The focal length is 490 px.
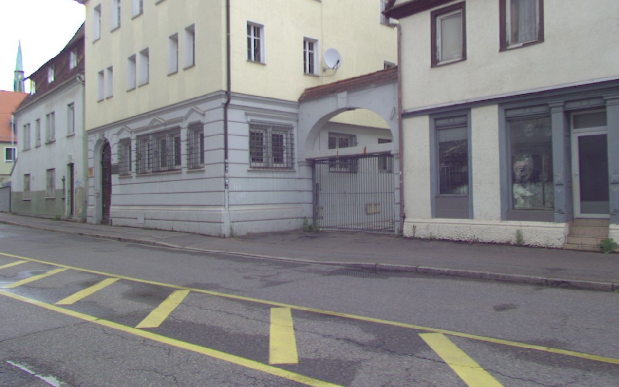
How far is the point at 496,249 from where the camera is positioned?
1169 cm

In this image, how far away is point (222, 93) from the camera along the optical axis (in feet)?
50.2

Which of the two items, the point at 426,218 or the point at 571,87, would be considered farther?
the point at 426,218

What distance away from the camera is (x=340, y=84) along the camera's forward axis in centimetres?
1647

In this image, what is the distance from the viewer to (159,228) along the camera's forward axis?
1834cm

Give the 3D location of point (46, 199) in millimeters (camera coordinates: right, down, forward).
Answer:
(-15745, 324, 29218)

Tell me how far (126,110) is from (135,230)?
497 centimetres

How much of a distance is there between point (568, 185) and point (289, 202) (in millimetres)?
9051

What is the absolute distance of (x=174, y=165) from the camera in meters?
18.2

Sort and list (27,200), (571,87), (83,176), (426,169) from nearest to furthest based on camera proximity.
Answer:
(571,87), (426,169), (83,176), (27,200)

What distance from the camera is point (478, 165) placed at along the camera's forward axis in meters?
12.6

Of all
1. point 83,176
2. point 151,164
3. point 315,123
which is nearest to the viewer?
point 315,123

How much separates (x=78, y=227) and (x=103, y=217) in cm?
117

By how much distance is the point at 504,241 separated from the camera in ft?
39.4

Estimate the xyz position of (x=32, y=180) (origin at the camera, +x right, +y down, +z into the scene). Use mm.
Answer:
(-18283, -863, 32118)

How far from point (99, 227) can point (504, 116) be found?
1872 centimetres

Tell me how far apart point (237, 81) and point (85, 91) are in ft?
41.2

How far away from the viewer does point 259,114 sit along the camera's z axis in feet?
53.9

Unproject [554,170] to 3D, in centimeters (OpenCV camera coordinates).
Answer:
(585, -53, 1156)

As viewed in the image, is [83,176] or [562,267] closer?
[562,267]

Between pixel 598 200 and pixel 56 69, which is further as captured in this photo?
pixel 56 69

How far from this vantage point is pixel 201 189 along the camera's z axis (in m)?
16.4

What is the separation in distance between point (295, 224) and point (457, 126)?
6725 millimetres
